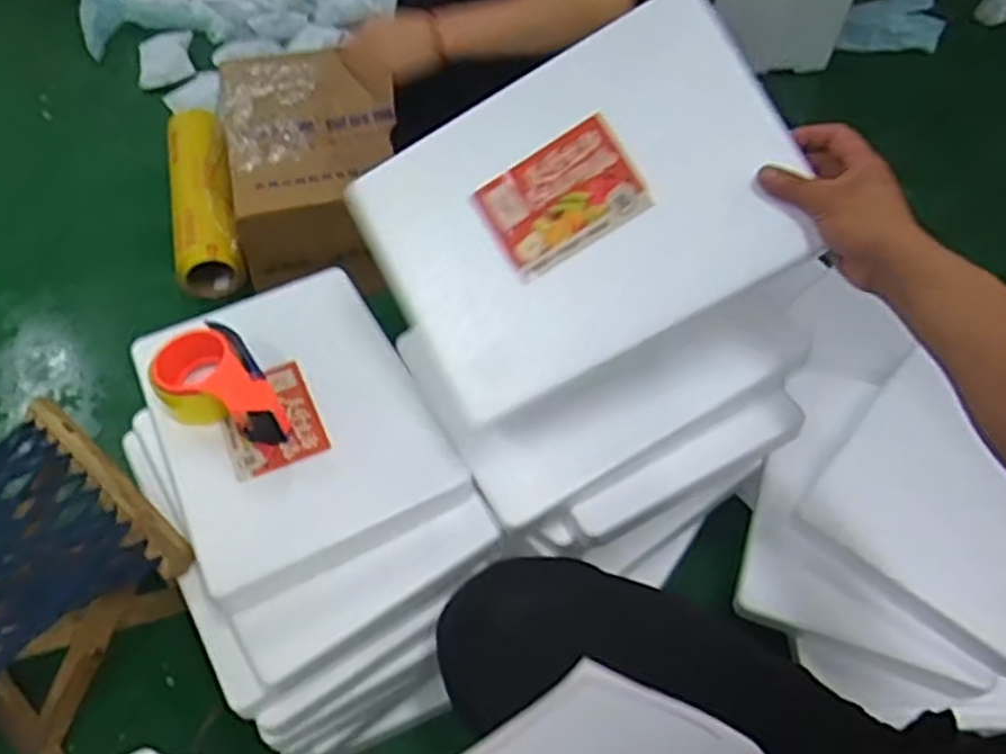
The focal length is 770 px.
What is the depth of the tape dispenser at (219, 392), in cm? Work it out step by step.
Edges: (193, 328), (271, 446)
True size ≈ 14.2 cm
Size in the image = √((271 − 193)² + (446 − 328)²) = 141 px
Distance from the camera = focal length × true size / size in the image = 770 × 14.2 / 141 = 77.5 cm
